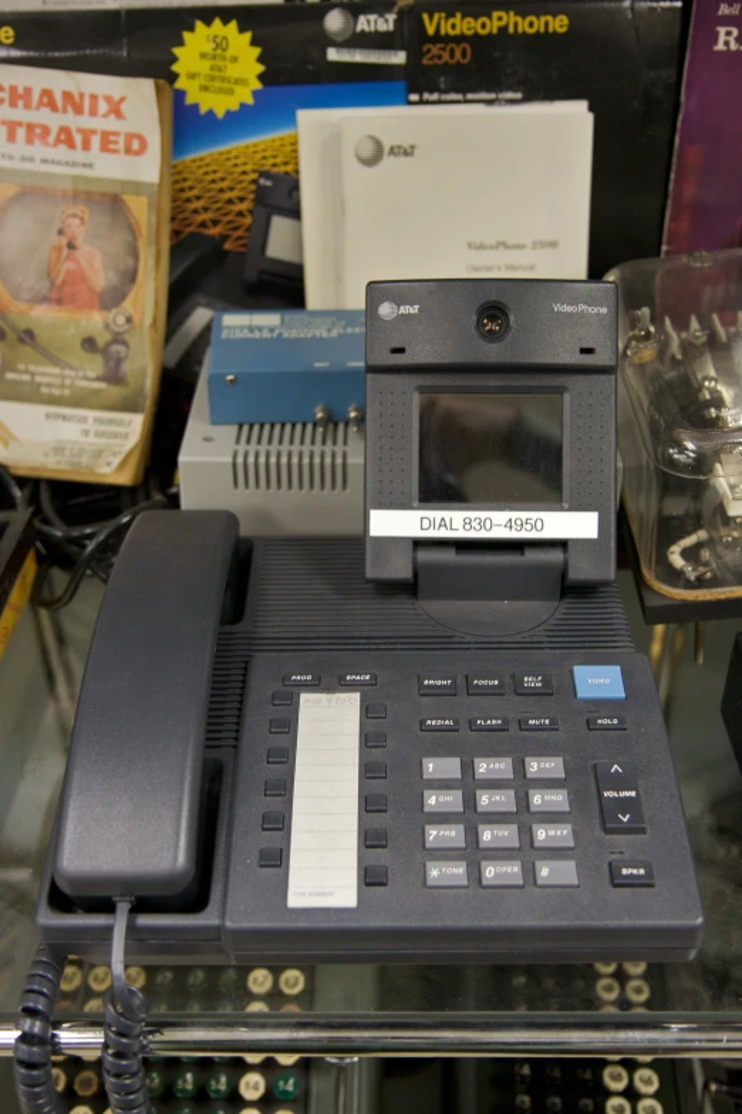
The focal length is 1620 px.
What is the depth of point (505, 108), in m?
0.790
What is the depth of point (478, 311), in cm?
64.3
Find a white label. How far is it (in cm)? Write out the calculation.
Location: (485, 525)
Edge pixels: (368, 525), (596, 525)
Size in pixels = 596 − 368 = 228 px
Physical size ≈ 9.1 cm
Depth = focal length × physical size / size in pixels = 1620 × 9.1 / 228 = 64.7 cm
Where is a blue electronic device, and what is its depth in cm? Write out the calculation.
Location: (287, 365)
Edge pixels: (208, 371), (364, 361)
Size in pixels = √((364 − 208)² + (371 − 361)²) = 156 px
Physical size ≈ 7.4 cm
Depth = focal length × physical size / size in pixels = 1620 × 7.4 / 156 = 76.8 cm
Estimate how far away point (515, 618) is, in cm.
66.5
